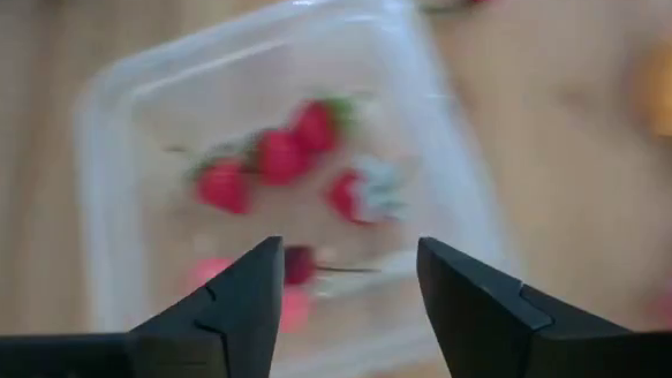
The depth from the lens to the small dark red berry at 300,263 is 20.0 centimeters.
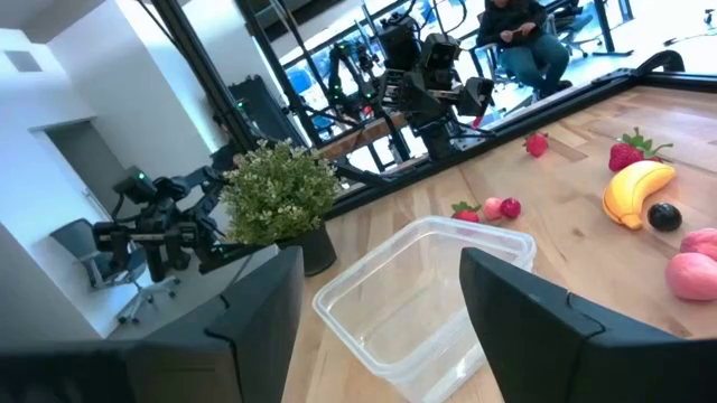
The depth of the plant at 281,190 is 50.4 centimeters.
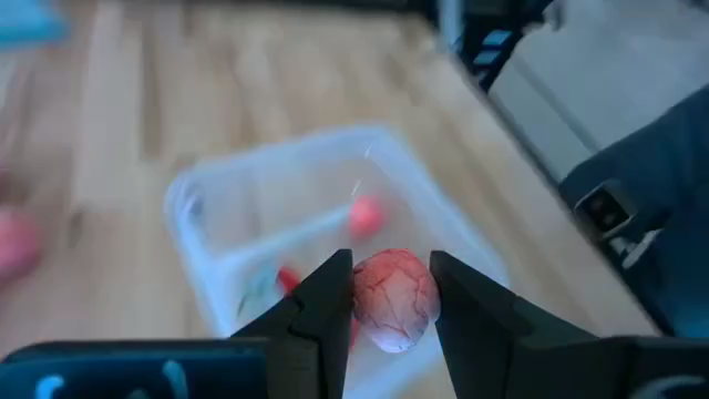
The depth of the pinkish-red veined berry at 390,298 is 8.8 centimeters.
